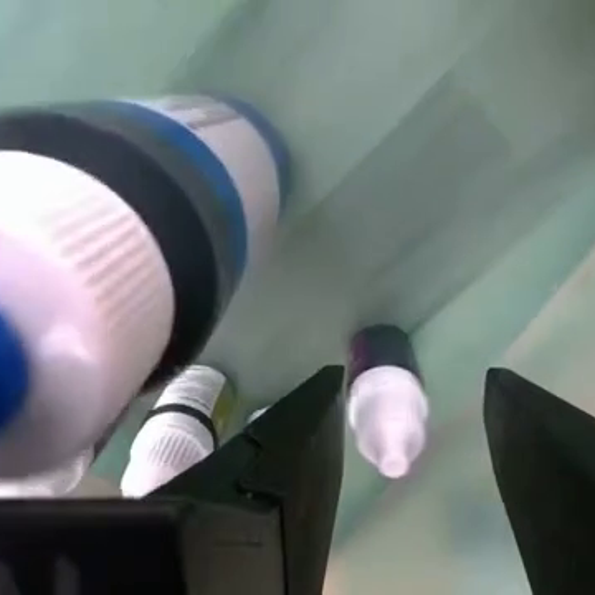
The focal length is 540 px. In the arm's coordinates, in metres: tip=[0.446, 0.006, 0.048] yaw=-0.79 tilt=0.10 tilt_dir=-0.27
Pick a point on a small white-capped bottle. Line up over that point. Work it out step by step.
Small white-capped bottle: at (389, 399)
Spot straight below the gripper: (415, 367)
Gap right in the image ≈ -0.008 m
Gap up in the image ≈ -0.004 m
Image right, in the arm's axes = (cos(yaw), sin(yaw)) = (cos(-0.79), sin(-0.79)) = (0.704, -0.710)
Image up, in the arm's axes = (-sin(yaw), cos(yaw)) = (0.710, 0.704)
Move = gap right × image right + gap up × image up = -0.008 × (0.704, -0.710) + (-0.004) × (0.710, 0.704) = (-0.008, 0.003) m
New position = tip + move = (0.446, 0.006) + (-0.008, 0.003) = (0.438, 0.009) m
Length of the move = √((-0.008)² + 0.003²) = 0.009 m
Lined up already (within 0.02 m)? 0.009 < 0.02, so yes
